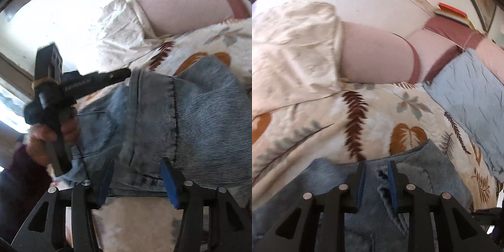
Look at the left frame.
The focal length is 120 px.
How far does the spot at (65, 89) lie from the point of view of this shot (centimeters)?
12.8 cm
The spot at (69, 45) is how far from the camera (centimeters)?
70.9 cm
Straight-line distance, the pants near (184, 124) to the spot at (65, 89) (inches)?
5.9 in
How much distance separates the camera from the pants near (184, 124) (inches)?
5.0 in
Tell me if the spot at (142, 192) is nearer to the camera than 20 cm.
yes
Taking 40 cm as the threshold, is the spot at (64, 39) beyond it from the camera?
yes
